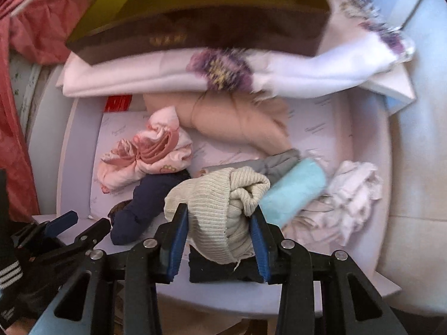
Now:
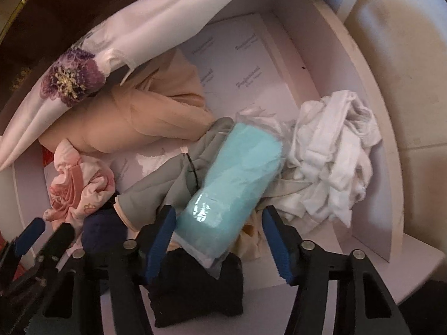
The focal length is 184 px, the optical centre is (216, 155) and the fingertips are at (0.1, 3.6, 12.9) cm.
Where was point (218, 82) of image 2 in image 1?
[295, 122]
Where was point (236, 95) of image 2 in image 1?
[303, 136]
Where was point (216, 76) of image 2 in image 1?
[295, 116]
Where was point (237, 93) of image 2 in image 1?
[304, 135]
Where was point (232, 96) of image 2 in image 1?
[300, 135]
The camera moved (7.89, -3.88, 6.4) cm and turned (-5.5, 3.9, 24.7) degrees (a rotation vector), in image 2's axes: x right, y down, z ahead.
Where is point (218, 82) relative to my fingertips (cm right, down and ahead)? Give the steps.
Same point in image 1: (295, 122)
Lens distortion: too large to triangulate
Depth by eye ≈ 27.2 cm
Right of the camera ≈ 0.4 cm
Down from the camera ≈ -11.4 cm
From the fingertips = (right, down, depth) - fingertips = (0.4, -11.4, 27.2) - (0.1, 3.6, 12.9) = (0.3, -15.0, 14.3) cm
Would closing now pinch that exact spot? no
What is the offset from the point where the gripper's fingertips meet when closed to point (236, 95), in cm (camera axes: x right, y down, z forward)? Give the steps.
Same point in image 1: (303, 136)
Lens distortion: too large to triangulate
Depth by eye ≈ 26.8 cm
Right of the camera ≈ 3.0 cm
Down from the camera ≈ -9.0 cm
From the fingertips = (right, down, depth) - fingertips = (3.0, -9.0, 26.8) - (0.1, 3.6, 12.9) = (2.9, -12.6, 13.9) cm
Would closing now pinch that exact spot? no
